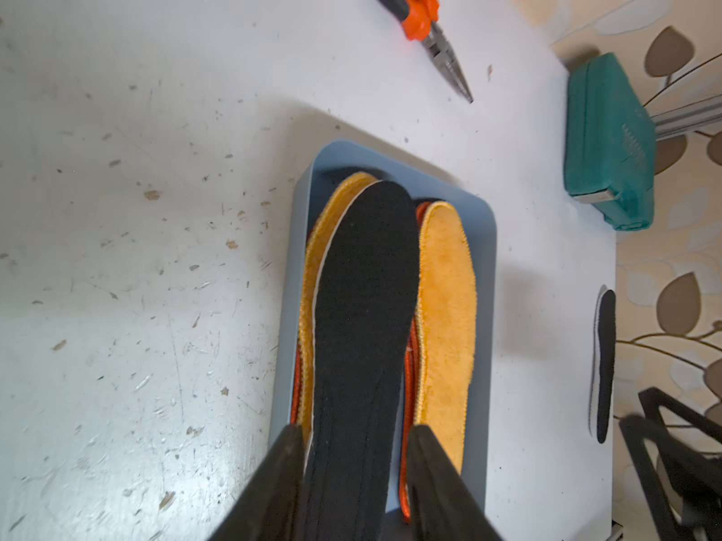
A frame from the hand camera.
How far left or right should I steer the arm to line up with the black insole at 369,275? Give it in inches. right by 0.3
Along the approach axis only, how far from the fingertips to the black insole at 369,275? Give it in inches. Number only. 4.3
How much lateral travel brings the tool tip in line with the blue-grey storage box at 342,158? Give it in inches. left by 0.4
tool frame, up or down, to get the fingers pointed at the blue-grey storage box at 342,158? up
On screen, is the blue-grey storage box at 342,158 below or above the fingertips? above
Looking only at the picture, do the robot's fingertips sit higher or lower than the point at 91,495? higher
